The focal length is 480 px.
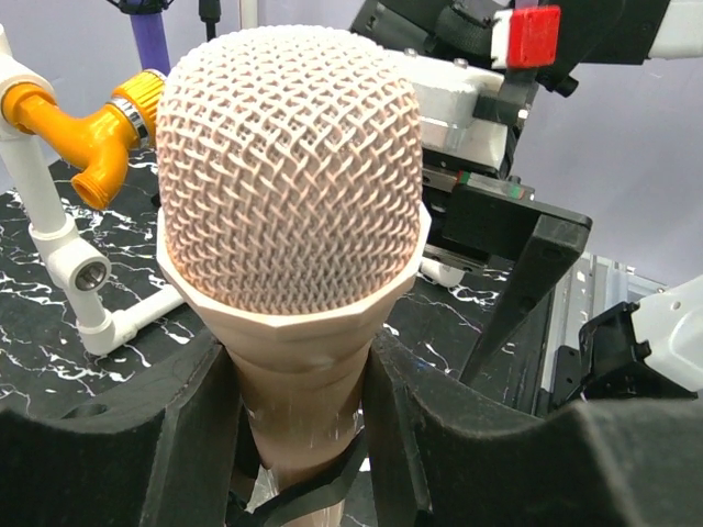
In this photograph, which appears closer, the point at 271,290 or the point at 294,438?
the point at 271,290

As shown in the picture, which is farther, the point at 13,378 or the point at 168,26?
the point at 168,26

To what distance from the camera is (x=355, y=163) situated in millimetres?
69

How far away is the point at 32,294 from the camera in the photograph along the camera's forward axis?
1.678ft

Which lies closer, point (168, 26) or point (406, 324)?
point (406, 324)

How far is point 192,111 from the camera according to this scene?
6.6 centimetres

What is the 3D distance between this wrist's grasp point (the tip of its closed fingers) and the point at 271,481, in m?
0.05

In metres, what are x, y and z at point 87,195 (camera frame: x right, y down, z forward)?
(-0.132, -0.034, 0.225)

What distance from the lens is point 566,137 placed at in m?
0.60

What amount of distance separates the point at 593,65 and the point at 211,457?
59.6 cm

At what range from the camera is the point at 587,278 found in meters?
0.68

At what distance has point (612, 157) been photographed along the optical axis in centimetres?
60.5

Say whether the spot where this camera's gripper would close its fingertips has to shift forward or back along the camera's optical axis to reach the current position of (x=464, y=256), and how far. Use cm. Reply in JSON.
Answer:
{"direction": "forward", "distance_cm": 11.2}

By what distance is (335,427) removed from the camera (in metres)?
0.13

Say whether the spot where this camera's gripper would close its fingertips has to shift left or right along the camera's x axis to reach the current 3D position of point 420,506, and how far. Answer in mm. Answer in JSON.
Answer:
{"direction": "right", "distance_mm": 26}

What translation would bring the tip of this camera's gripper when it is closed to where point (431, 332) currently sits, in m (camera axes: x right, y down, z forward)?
(0.108, 0.061, 0.419)

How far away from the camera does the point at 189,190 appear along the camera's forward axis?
2.76 inches

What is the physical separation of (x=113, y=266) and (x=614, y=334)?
53.7 centimetres

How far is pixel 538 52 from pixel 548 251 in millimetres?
83

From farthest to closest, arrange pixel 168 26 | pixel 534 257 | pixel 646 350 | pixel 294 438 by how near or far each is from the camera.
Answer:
1. pixel 168 26
2. pixel 646 350
3. pixel 534 257
4. pixel 294 438

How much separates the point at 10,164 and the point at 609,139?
615 millimetres

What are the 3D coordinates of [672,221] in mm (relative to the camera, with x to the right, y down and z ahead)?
(408, -54, 640)

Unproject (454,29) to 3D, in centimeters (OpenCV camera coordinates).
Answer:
(5.3, -12.3, 25.4)

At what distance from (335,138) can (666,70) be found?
591 millimetres

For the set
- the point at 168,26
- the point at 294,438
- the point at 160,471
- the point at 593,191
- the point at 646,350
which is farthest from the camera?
the point at 168,26

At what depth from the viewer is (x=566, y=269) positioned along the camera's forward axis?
8.50 inches

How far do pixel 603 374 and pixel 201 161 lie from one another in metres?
0.42
